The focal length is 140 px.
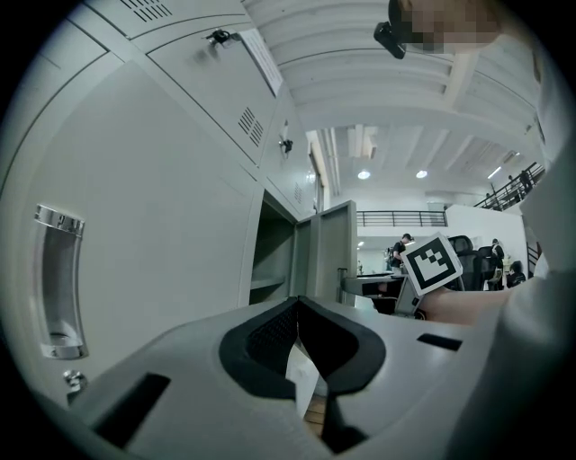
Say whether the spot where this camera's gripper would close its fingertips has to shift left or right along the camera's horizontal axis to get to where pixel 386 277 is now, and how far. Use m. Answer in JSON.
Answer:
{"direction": "right", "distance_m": 0.140}

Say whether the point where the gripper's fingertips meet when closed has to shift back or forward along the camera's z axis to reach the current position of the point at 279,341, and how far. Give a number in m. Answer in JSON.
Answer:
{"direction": "back", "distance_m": 0.033}

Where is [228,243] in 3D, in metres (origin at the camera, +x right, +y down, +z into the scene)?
(-0.094, 0.020, 0.190)

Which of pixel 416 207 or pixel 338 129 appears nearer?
pixel 338 129

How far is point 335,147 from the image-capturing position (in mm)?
4110

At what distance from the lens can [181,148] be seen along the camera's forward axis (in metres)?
0.113

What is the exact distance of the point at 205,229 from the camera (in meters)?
0.154

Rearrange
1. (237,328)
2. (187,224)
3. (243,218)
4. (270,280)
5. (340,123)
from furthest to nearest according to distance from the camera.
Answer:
(340,123), (270,280), (243,218), (187,224), (237,328)

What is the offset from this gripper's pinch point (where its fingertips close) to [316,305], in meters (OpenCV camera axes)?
(0.010, 0.001, -0.020)

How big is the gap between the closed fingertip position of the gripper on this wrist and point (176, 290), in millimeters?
132

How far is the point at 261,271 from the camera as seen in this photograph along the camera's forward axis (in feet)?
1.824

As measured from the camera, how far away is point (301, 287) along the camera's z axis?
1.405 ft

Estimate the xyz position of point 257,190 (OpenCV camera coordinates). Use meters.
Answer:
(-0.067, -0.081, 0.258)

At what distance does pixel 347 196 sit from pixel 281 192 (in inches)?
250.11

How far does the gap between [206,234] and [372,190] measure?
6.799 meters

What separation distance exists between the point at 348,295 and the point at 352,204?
0.671 ft

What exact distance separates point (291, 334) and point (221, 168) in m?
0.215

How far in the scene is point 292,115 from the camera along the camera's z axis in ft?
1.420

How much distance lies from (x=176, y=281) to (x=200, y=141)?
0.168m

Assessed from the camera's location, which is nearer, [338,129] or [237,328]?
[237,328]

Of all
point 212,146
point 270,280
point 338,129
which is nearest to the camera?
point 212,146

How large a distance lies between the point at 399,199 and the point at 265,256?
22.072 feet

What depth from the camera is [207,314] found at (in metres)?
0.146

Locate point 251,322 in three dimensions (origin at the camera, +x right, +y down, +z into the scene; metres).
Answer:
(-0.023, 0.052, 0.067)

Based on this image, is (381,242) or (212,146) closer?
(212,146)

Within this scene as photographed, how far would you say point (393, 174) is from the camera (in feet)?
15.603

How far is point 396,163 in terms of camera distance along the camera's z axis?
160.63 inches
